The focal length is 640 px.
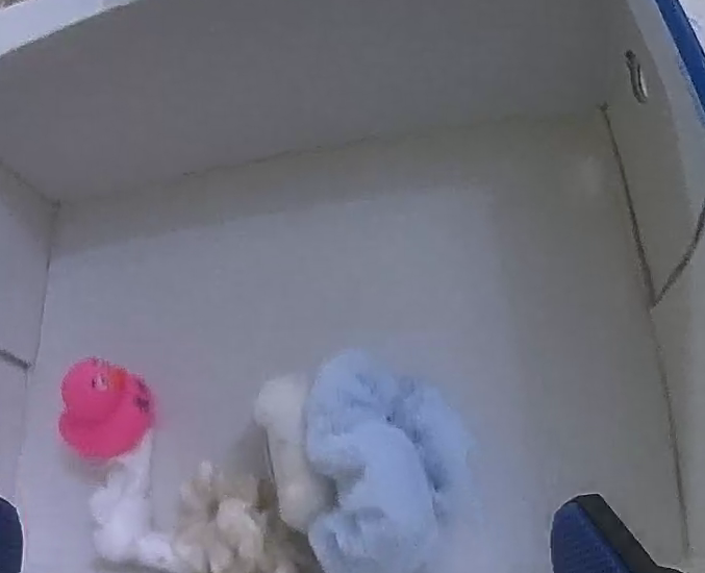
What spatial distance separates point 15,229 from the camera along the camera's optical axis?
0.335 meters

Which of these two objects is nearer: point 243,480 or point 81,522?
point 243,480

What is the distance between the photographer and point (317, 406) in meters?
0.230

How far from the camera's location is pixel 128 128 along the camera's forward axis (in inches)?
12.39

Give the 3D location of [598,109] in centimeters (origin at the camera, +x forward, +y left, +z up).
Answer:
(30.0, -12.5, 8.9)

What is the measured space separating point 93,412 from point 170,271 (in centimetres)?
9.4

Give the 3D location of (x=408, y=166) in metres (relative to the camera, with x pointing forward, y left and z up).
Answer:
(0.318, -0.029, 0.060)

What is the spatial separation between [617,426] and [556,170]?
0.124 meters

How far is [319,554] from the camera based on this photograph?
21.5cm

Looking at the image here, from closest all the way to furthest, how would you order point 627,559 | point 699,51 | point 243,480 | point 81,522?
1. point 627,559
2. point 699,51
3. point 243,480
4. point 81,522

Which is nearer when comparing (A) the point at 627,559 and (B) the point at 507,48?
(A) the point at 627,559

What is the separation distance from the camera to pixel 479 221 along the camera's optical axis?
0.295 metres

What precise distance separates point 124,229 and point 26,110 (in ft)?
0.300

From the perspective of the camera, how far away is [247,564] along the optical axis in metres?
0.229

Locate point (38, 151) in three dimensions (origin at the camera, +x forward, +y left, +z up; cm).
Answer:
(32.4, 17.4, 7.8)

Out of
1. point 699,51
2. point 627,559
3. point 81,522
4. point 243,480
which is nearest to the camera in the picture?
point 627,559

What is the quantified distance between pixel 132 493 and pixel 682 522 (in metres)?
0.239

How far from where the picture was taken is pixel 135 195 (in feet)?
1.182

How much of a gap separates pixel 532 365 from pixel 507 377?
0.039 feet

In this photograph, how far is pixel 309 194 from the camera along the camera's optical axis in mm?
327

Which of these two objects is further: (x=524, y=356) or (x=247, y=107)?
(x=247, y=107)

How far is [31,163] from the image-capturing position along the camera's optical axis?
0.333 metres

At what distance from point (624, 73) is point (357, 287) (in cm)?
16.0
